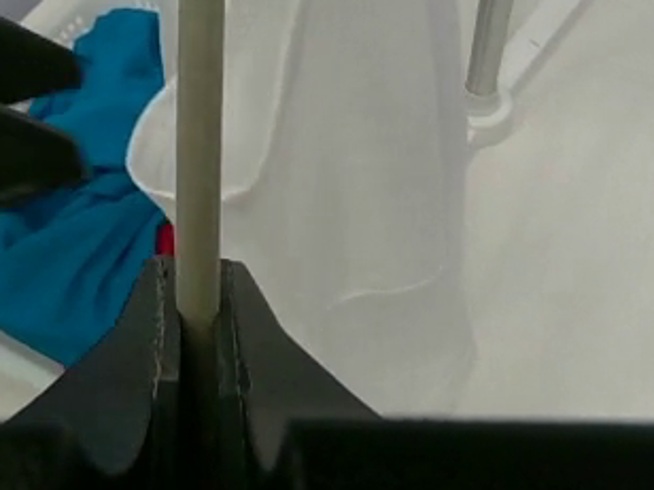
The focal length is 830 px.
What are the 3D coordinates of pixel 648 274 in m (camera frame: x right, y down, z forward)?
(0.228, 0.019, 0.638)

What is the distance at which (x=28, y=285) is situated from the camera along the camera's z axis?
53.3cm

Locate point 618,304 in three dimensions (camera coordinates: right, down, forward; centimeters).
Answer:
(20.3, 4.0, 62.7)

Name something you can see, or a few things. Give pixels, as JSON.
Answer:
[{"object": "t-shirt", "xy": [370, 73]}]

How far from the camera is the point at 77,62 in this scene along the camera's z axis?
30.5 cm

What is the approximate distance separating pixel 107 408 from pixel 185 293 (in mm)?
36

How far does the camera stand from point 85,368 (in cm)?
9.3

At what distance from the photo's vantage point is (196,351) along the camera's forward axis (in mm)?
102

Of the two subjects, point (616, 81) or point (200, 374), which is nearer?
point (200, 374)

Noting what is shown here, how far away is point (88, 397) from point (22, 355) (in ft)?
1.66

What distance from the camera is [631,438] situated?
3.7 centimetres

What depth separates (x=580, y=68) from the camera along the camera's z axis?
748 millimetres

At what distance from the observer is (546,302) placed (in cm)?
63.1

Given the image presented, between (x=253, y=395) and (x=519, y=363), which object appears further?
(x=519, y=363)

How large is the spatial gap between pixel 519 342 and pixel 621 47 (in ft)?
1.00

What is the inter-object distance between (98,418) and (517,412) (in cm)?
54.2

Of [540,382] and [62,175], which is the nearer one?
[62,175]

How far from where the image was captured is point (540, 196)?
68.0cm
